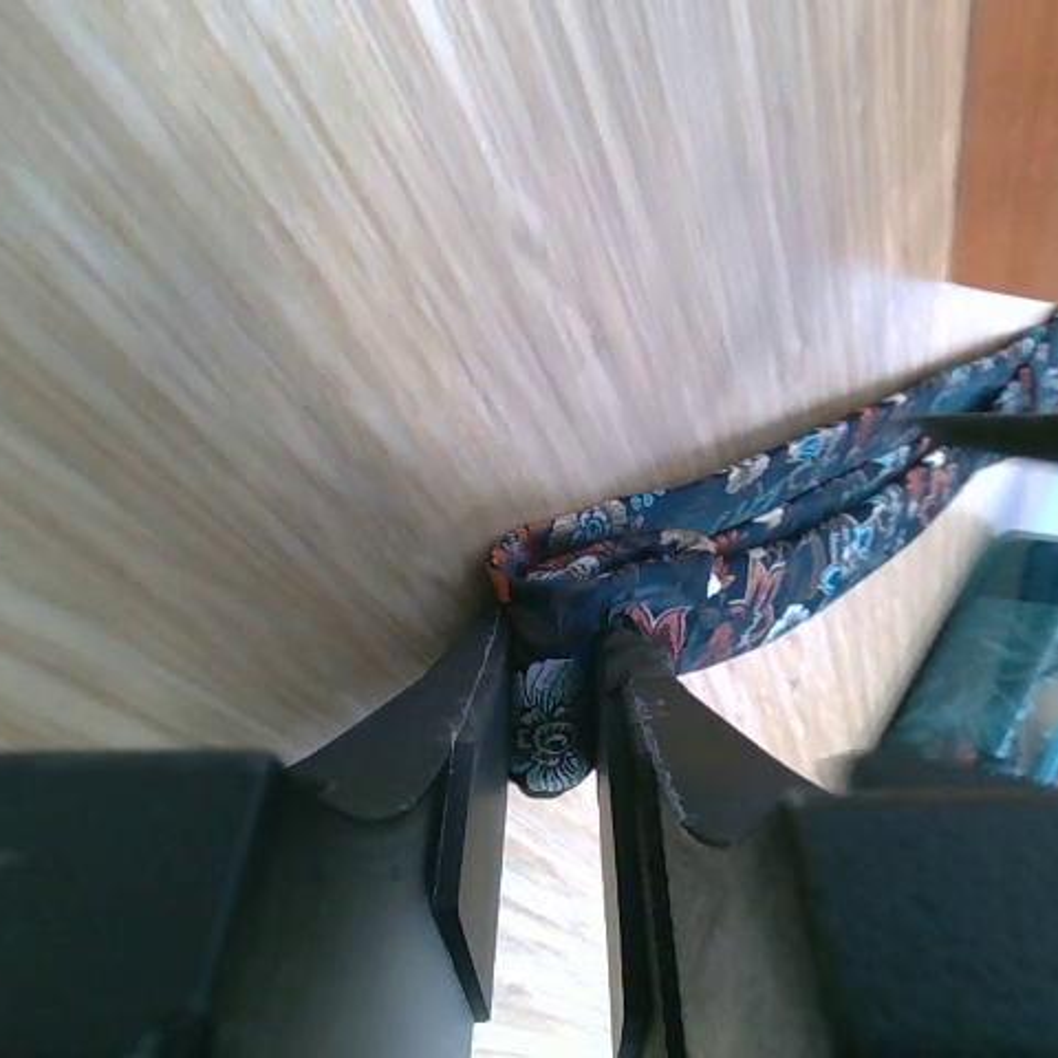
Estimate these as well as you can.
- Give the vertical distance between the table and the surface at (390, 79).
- Approximately 0.0 in
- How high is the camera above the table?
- Approximately 3.4 in
